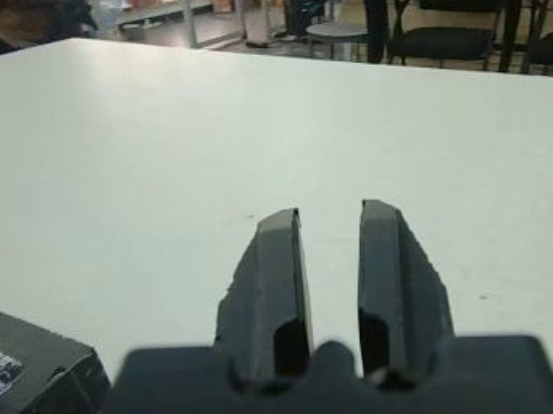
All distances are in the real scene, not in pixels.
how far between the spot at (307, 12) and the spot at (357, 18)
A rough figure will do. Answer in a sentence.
The segment joining the spot at (307, 12) and the spot at (357, 18) has a length of 1.24 m.
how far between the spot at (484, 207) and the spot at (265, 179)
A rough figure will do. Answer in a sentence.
The segment joining the spot at (484, 207) and the spot at (265, 179) has a length of 0.16 m.
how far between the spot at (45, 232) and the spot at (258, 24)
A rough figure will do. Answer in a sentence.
The segment joining the spot at (45, 232) and the spot at (258, 24) has a length of 4.14 m.
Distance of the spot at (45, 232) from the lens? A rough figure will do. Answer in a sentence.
The camera is separated from the spot at (45, 232) by 0.32 m.
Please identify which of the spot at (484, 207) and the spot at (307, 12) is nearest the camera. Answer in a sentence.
The nearer to the camera, of the spot at (484, 207) and the spot at (307, 12), is the spot at (484, 207).
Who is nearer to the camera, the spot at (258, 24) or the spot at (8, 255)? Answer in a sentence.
Between the spot at (258, 24) and the spot at (8, 255), the one more in the foreground is the spot at (8, 255).
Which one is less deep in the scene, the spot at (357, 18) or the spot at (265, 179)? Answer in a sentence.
Of the spot at (357, 18) and the spot at (265, 179), the shallower in depth is the spot at (265, 179).
